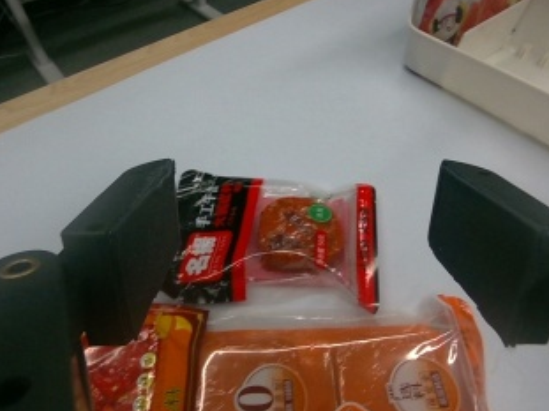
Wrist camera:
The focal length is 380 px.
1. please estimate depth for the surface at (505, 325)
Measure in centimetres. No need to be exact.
8 centimetres
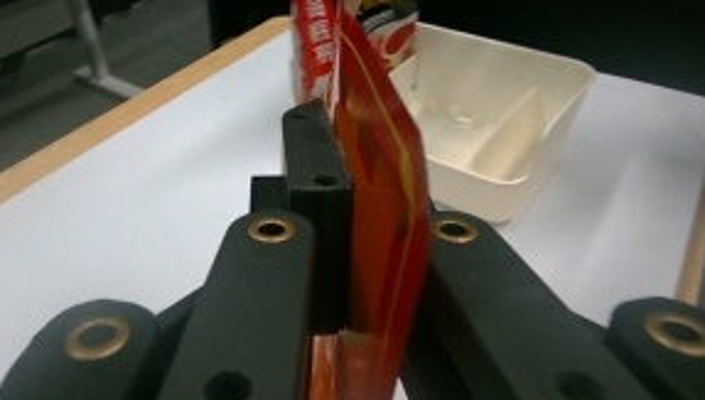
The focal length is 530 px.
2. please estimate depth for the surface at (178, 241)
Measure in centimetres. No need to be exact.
43 centimetres
